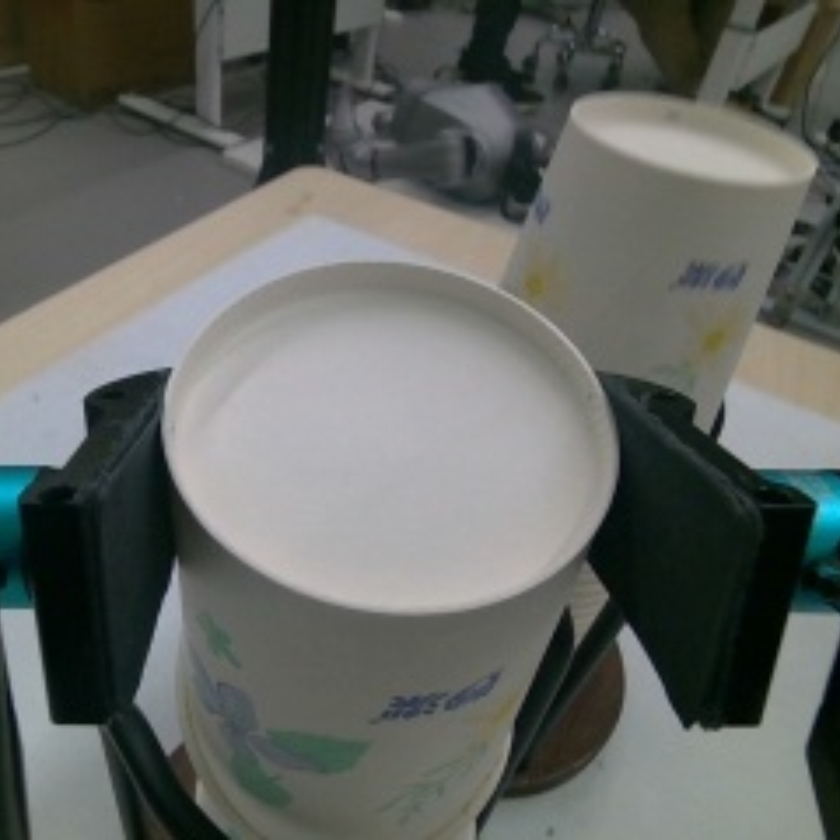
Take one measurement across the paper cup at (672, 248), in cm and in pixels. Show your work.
Actual size ~ 5.2 cm
Edge pixels: (540, 194), (763, 286)
Apparent size = sqrt((763 - 540)**2 + (286 - 194)**2) = 241 px
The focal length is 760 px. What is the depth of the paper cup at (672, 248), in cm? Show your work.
Distance from the camera = focal length * actual size / apparent size = 760 * 5.2 / 241 = 16.4 cm
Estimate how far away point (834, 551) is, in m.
0.076
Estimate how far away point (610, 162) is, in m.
0.158
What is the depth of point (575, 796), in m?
0.255
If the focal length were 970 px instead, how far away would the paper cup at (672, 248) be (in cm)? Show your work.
Distance from the camera = focal length * actual size / apparent size = 970 * 5.2 / 241 = 20.9 cm
